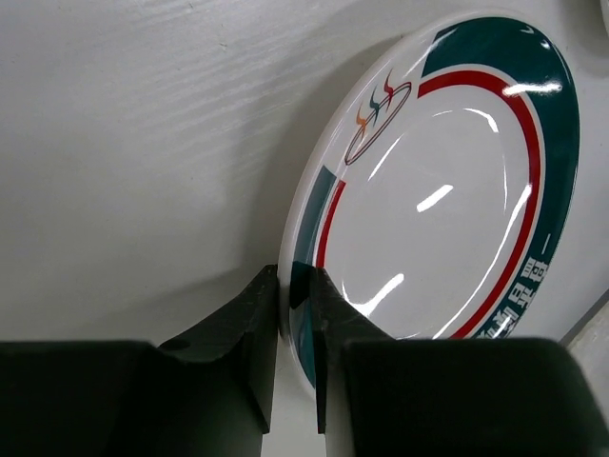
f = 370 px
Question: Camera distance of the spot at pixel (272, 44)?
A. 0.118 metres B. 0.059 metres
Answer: A.

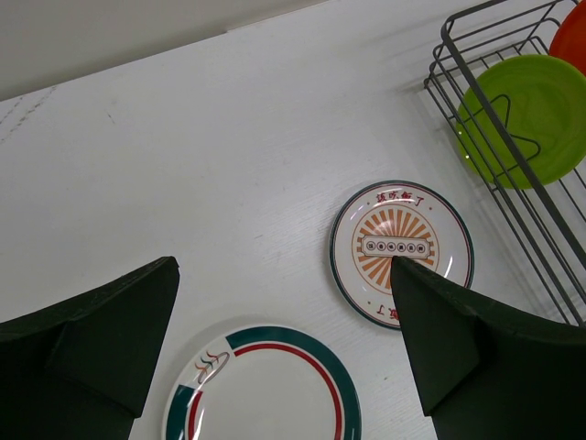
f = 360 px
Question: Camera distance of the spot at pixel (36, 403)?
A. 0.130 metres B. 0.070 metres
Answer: B.

